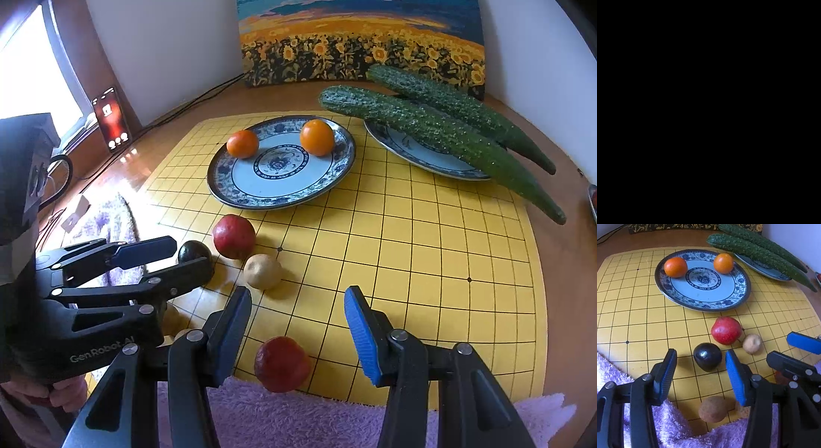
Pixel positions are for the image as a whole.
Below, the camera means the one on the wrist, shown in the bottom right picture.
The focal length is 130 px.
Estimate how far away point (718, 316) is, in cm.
16.6
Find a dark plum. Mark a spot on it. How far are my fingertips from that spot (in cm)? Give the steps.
Where the fingertips would meet: pixel (700, 352), depth ≈ 13.1 cm
Dark plum: pixel (708, 356), depth ≈ 11.0 cm
Forward = object depth − fingertip depth = 11.0 − 13.1 = -2.1 cm
Right of the fingertips ≈ 0.7 cm
Down from the fingertips ≈ -0.2 cm
Straight-line distance = √(forward² + right² + down²) = √((-2.1)² + 0.7² + (-0.2)²) = 2.2 cm
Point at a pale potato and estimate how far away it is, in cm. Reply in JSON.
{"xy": [752, 344], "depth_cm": 12.9}
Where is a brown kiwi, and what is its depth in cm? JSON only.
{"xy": [713, 409], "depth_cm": 8.7}
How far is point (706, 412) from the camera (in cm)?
8.5
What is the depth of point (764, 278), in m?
0.238
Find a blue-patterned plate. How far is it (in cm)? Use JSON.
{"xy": [703, 299], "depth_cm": 17.2}
